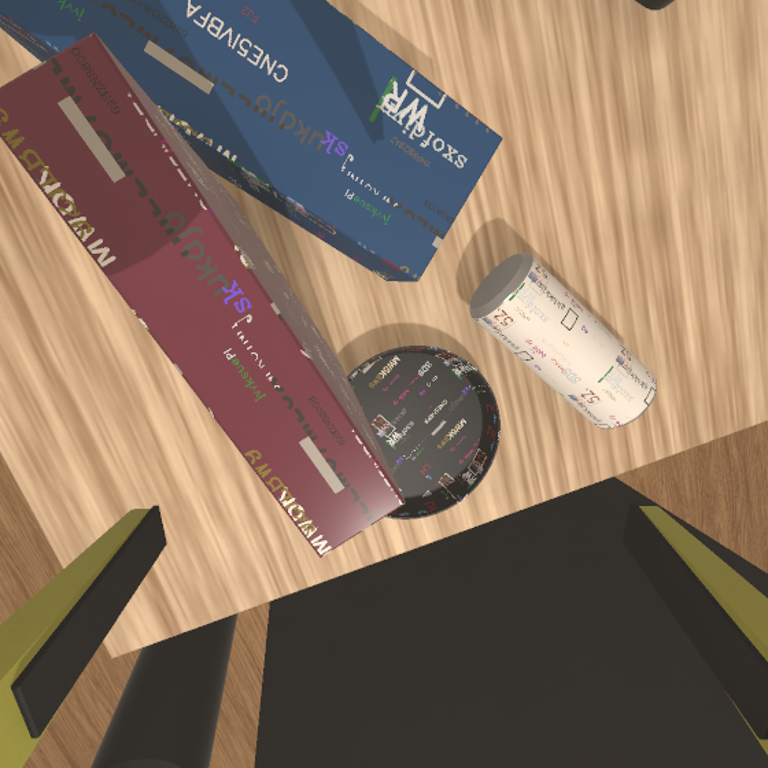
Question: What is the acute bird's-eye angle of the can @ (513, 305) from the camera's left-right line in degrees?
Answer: Roughly 39 degrees.

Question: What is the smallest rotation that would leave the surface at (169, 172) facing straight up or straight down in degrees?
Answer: Roughly 0 degrees.

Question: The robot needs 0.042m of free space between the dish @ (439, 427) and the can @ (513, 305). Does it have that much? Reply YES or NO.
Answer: NO.

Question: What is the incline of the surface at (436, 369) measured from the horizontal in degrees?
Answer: Roughly 0 degrees.

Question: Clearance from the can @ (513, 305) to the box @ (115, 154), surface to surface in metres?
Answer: Roughly 0.091m.

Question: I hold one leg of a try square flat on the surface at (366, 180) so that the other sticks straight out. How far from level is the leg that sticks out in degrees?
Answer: Roughly 90 degrees.

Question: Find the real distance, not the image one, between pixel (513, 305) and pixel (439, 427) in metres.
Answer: Roughly 0.106m.

